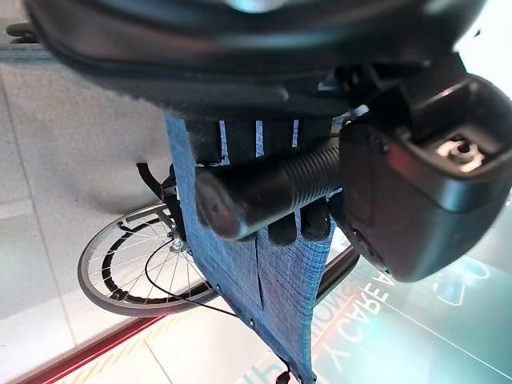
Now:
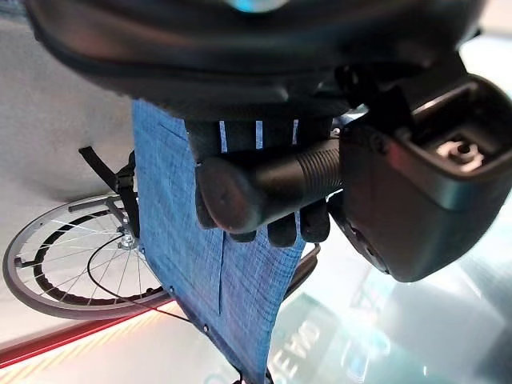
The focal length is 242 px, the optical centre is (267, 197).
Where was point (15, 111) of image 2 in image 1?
[76, 139]
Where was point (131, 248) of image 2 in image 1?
[181, 251]
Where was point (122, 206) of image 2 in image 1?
[169, 213]
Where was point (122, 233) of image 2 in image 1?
[171, 237]
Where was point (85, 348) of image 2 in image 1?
[147, 343]
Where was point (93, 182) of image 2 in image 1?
[144, 194]
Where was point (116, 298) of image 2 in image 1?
[169, 297]
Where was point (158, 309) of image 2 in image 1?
[206, 305]
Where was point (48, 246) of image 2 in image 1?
[113, 252]
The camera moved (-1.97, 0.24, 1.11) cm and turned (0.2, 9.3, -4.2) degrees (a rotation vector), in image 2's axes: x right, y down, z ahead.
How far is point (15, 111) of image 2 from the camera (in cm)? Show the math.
In image 1: (76, 139)
Lens distortion: small
Without the rotation = (76, 139) rotated by (-0.2, -9.3, 4.2) degrees = (8, 113)
Disparity in x = 8 − 15 = -7 px, too small to triangulate
Depth ≈ 58.4 cm
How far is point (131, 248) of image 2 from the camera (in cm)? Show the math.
In image 1: (181, 251)
Lens distortion: small
Without the rotation = (181, 251) rotated by (-0.2, -9.3, 4.2) degrees = (129, 248)
Disparity in x = 129 − 131 = -2 px, too small to triangulate
Depth ≈ 66.8 cm
